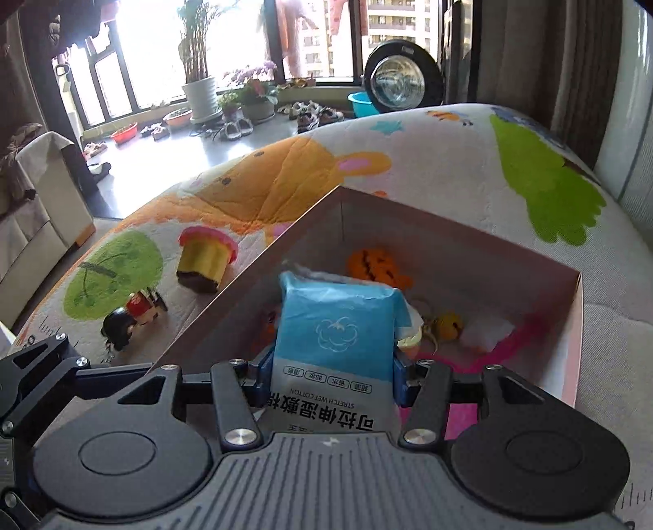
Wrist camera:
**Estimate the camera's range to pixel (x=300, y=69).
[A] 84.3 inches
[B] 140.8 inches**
A

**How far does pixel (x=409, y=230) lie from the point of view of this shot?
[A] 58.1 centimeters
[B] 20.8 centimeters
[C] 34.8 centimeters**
B

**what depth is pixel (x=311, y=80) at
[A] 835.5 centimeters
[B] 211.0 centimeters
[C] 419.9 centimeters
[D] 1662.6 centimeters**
B

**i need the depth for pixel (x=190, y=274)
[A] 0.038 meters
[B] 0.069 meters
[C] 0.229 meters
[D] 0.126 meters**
C

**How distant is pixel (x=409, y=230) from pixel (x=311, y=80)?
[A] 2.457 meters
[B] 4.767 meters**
A

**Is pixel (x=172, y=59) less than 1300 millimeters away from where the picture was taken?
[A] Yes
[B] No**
B

